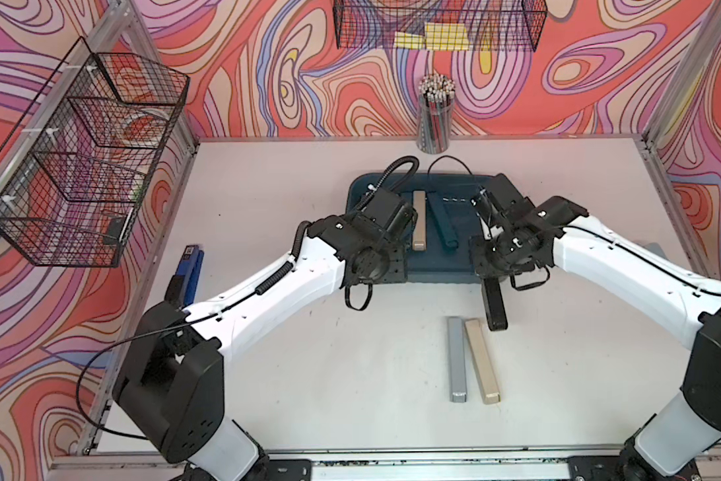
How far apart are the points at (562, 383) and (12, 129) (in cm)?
94.0
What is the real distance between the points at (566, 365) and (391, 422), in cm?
32.9
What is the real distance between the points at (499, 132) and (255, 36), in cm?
63.5
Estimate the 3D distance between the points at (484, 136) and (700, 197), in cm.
50.9
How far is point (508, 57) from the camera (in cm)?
109.8
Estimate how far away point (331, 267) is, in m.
0.554
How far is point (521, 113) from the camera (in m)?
1.211
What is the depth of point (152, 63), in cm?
84.4
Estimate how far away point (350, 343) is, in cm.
89.8
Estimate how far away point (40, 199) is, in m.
0.705
